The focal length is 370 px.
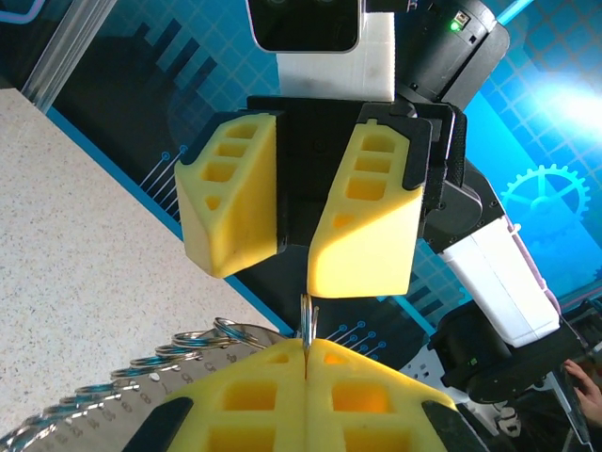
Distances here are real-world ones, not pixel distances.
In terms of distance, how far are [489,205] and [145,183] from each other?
69.4 centimetres

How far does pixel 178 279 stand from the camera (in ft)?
2.220

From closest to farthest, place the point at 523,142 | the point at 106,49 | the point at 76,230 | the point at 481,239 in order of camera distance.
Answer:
1. the point at 481,239
2. the point at 76,230
3. the point at 523,142
4. the point at 106,49

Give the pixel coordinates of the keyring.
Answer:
(308, 325)

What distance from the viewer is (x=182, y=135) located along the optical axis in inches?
28.24

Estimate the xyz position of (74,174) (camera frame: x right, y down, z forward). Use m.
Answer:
(-0.404, -0.091, 0.649)

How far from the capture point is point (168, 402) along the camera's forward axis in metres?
0.063

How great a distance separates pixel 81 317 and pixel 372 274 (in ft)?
1.709

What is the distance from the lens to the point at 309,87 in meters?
0.158

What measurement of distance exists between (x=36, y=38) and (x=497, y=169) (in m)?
0.830

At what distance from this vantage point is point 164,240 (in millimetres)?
715

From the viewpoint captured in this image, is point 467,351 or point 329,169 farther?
point 467,351

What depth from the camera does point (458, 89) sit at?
21.6 centimetres

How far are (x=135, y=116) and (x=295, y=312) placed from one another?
53.3cm

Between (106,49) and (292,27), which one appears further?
(106,49)

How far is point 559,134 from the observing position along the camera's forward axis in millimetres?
610

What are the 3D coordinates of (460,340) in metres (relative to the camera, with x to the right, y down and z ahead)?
(0.180, 0.129, 0.410)

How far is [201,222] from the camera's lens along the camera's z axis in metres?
0.099
